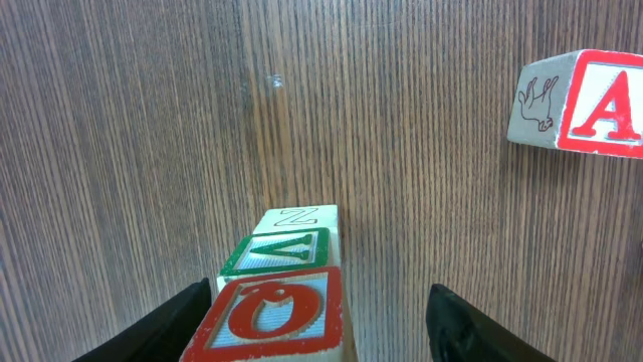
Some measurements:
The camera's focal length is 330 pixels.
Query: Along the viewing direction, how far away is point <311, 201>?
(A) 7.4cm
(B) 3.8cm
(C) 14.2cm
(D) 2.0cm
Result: C
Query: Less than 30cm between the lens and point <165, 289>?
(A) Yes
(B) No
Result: A
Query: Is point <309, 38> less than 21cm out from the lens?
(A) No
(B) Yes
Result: B
